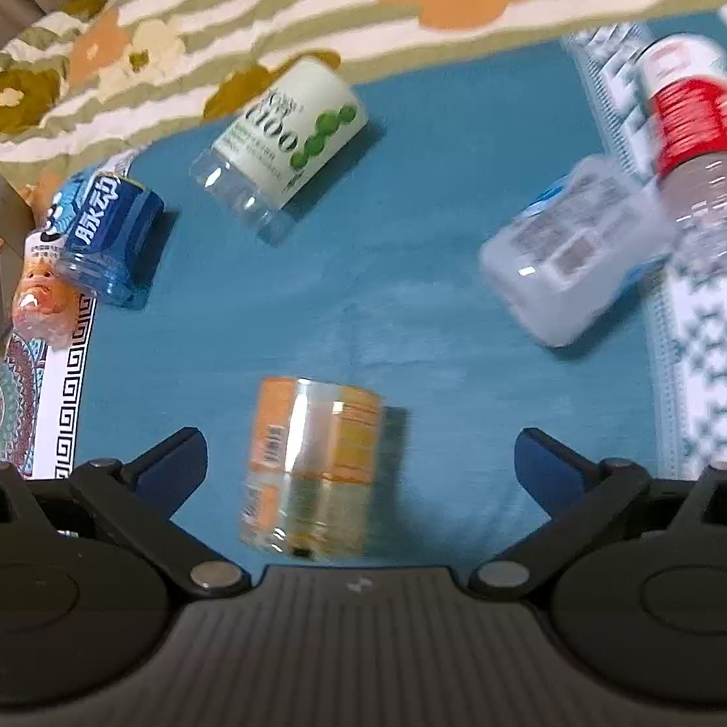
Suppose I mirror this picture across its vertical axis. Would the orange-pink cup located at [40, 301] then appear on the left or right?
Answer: Right
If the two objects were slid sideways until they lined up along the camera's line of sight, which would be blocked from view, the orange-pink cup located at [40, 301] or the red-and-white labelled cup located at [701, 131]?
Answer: The orange-pink cup
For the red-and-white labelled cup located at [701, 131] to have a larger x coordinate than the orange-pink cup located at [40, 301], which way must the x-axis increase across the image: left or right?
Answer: Right
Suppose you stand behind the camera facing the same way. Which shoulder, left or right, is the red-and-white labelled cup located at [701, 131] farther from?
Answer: Left
